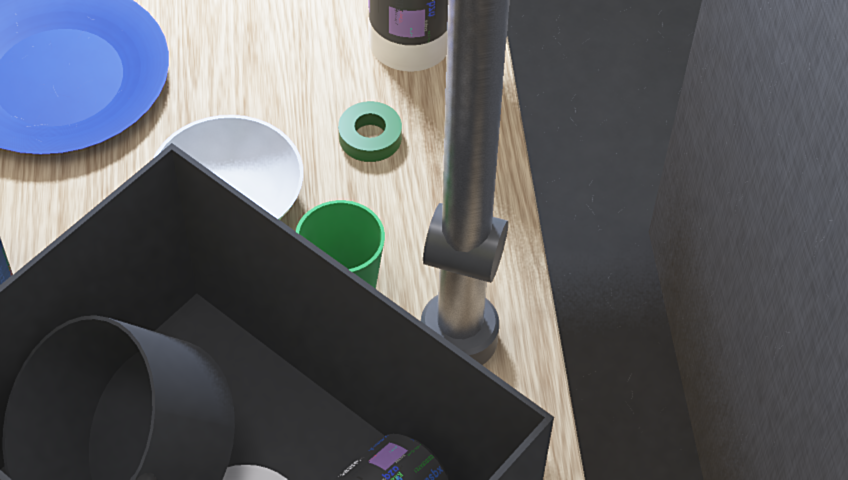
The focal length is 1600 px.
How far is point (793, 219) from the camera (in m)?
1.829
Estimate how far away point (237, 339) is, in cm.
147.8
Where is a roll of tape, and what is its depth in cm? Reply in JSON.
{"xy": [365, 144], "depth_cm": 159.4}
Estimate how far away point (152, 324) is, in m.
1.471
